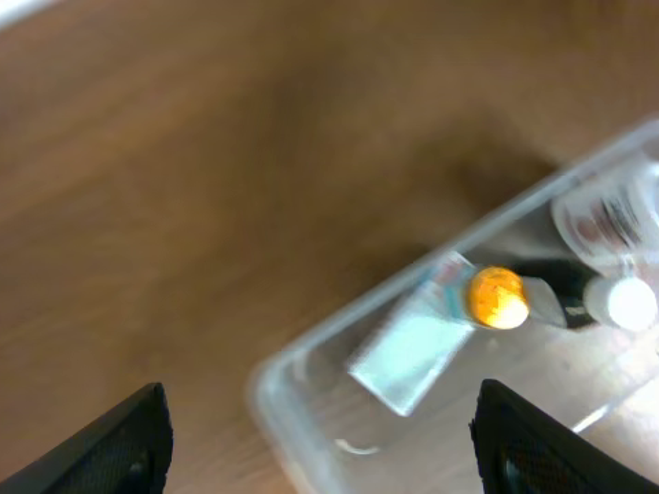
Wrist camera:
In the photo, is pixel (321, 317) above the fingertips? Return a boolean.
True.

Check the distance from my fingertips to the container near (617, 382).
Approximately 372mm.

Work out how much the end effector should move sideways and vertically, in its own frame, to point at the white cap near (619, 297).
Shift 167mm to the right and 64mm down.

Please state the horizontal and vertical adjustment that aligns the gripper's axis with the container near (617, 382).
Move 242mm to the right and 190mm down.

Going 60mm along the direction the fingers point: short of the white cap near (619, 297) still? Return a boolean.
true

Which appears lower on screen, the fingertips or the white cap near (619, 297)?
In the photo, the fingertips appear lower than the white cap near (619, 297).

